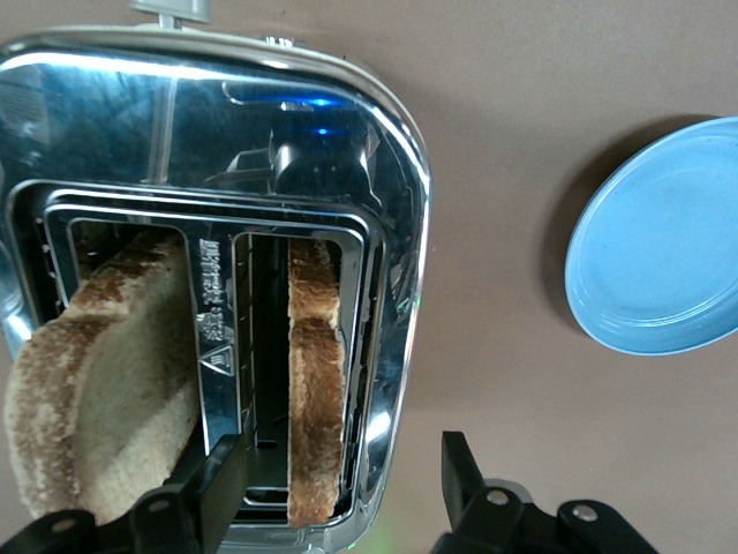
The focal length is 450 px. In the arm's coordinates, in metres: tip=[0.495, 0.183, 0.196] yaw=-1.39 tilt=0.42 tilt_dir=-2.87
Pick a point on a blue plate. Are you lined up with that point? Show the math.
Blue plate: at (652, 260)
Spot straight below the gripper: (344, 450)
Offset right in the image ≈ 0.249 m
Offset up in the image ≈ -0.030 m (measured in the arm's xy plane; from this camera angle, the point appears above the landing spot)
Image right, in the arm's axes = (cos(yaw), sin(yaw)) = (cos(-1.39), sin(-1.39)) = (0.180, -0.984)
Image up, in the arm's axes = (-sin(yaw), cos(yaw)) = (0.984, 0.180)
Move = offset right × image right + offset up × image up = 0.249 × (0.180, -0.984) + (-0.030) × (0.984, 0.180) = (0.015, -0.250) m
Target = tip + move = (0.495, 0.183) + (0.015, -0.250) = (0.510, -0.067) m
Distance to move = √(0.015² + (-0.250)²) = 0.250 m
Lined up (within 0.02 m)? 0.250 ≥ 0.02, so no
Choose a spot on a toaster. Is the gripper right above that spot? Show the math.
Toaster: at (247, 144)
Spot straight below the gripper: (344, 450)
Offset right in the image ≈ -0.023 m
Offset up in the image ≈ 0.106 m
Image right, in the arm's axes = (cos(yaw), sin(yaw)) = (cos(-1.39), sin(-1.39)) = (0.180, -0.984)
Image up, in the arm's axes = (-sin(yaw), cos(yaw)) = (0.984, 0.180)
Move = offset right × image right + offset up × image up = -0.023 × (0.180, -0.984) + 0.106 × (0.984, 0.180) = (0.100, 0.042) m
Target = tip + move = (0.495, 0.183) + (0.100, 0.042) = (0.595, 0.225) m
Distance to move = √(0.100² + 0.042²) = 0.108 m
Lined up (within 0.02 m)? 0.108 ≥ 0.02, so no
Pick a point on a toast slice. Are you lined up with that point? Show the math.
Toast slice: at (104, 404)
Spot straight below the gripper: (344, 450)
Offset right in the image ≈ -0.075 m
Offset up in the image ≈ 0.033 m
Image right, in the arm's axes = (cos(yaw), sin(yaw)) = (cos(-1.39), sin(-1.39)) = (0.180, -0.984)
Image up, in the arm's axes = (-sin(yaw), cos(yaw)) = (0.984, 0.180)
Move = offset right × image right + offset up × image up = -0.075 × (0.180, -0.984) + 0.033 × (0.984, 0.180) = (0.019, 0.080) m
Target = tip + move = (0.495, 0.183) + (0.019, 0.080) = (0.514, 0.263) m
Distance to move = √(0.019² + 0.080²) = 0.082 m
Lined up (within 0.02 m)? 0.082 ≥ 0.02, so no
